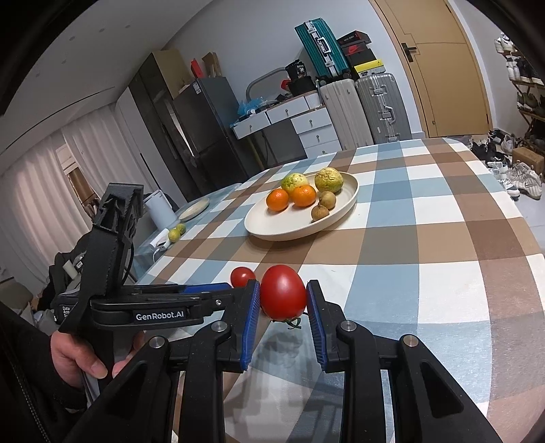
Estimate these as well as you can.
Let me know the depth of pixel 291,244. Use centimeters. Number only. 28.7
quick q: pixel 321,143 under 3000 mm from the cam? Yes
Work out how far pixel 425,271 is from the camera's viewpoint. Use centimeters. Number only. 15.8
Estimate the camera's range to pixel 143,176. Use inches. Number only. 118.4
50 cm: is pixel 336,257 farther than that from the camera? No
